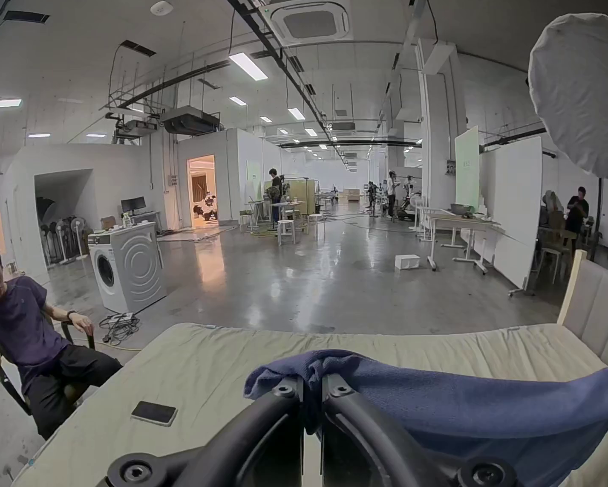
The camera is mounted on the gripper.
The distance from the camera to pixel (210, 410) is 0.55 m.
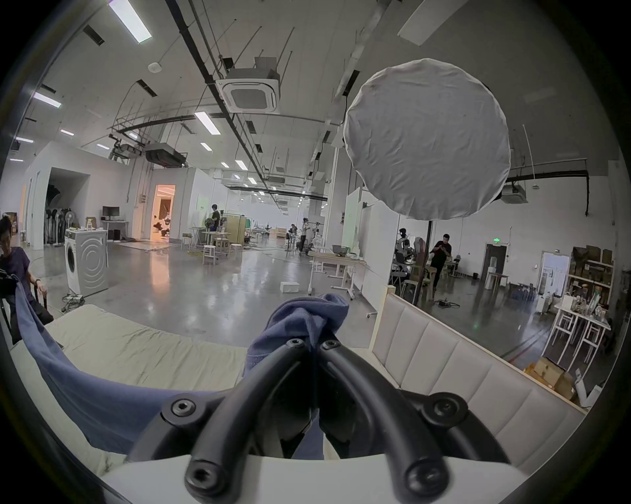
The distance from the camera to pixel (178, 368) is 0.54 m.
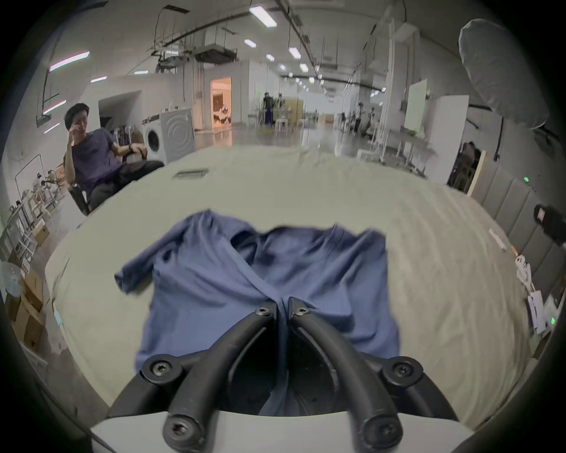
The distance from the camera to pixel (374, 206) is 0.42 m.
